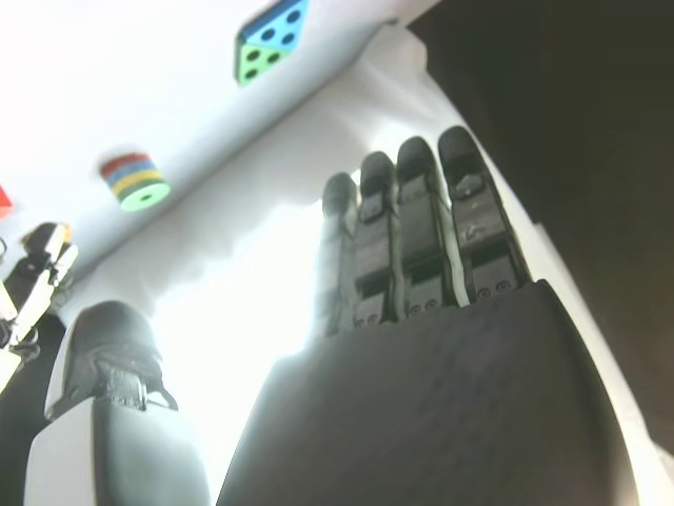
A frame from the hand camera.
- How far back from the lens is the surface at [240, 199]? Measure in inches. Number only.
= 15.3
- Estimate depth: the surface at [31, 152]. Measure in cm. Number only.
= 21.4
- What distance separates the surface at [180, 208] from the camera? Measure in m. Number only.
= 0.411
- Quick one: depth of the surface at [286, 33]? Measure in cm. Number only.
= 24.2
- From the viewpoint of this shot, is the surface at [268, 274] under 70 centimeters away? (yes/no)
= yes
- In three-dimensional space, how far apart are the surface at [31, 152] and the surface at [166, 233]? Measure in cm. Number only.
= 20.6
